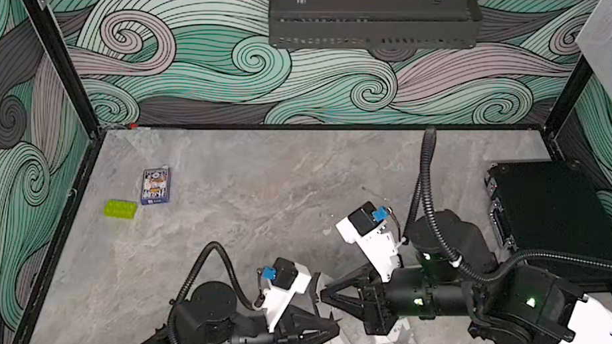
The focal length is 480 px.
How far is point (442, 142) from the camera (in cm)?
121.6
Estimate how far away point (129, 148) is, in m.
1.198
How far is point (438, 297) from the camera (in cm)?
53.8
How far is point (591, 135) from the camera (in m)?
1.127
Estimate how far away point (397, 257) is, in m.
0.609
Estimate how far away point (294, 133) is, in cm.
121.6
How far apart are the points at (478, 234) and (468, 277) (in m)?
0.048
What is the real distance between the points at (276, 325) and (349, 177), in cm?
55.3
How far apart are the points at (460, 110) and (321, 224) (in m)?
0.495
